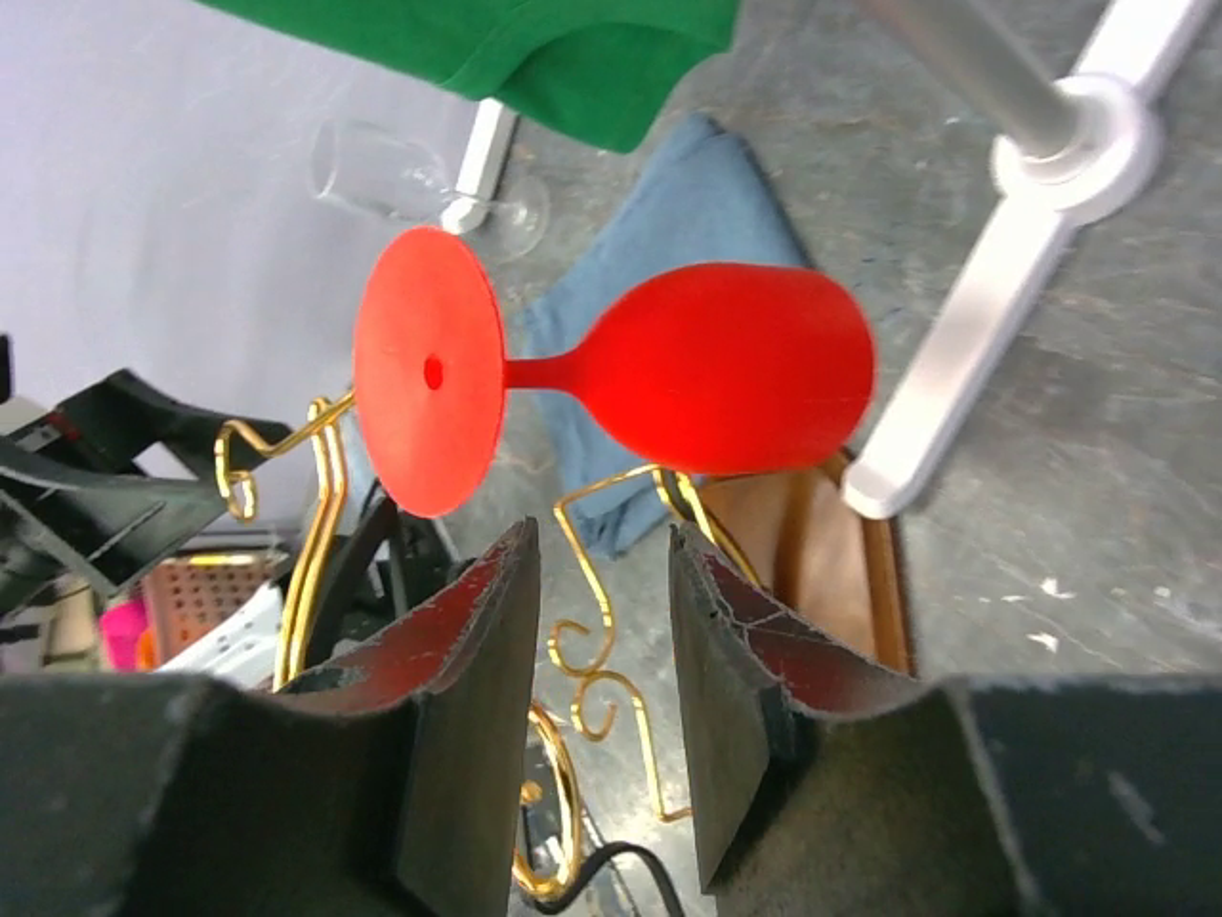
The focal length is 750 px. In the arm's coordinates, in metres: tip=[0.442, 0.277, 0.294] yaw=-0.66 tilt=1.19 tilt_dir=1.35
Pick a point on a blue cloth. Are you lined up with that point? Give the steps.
Blue cloth: at (701, 205)
Going straight down, the gripper lands at: (1038, 542)
Offset right in the image ≈ -0.176 m
Offset up in the image ≈ 0.212 m
Image right, in the arm's axes = (cos(yaw), sin(yaw)) = (cos(-0.66), sin(-0.66)) = (0.790, -0.613)
Image up, in the arm's axes = (-sin(yaw), cos(yaw)) = (0.613, 0.790)
Move = offset right * image right + offset up * image up = -0.176 * (0.790, -0.613) + 0.212 * (0.613, 0.790) = (-0.009, 0.275) m
New position = tip + move = (0.442, 0.277) + (-0.009, 0.275) = (0.433, 0.552) m
Length of the move = sqrt((-0.009)^2 + 0.275^2) = 0.275 m
Lined up (within 0.02 m)? 0.275 >= 0.02, so no
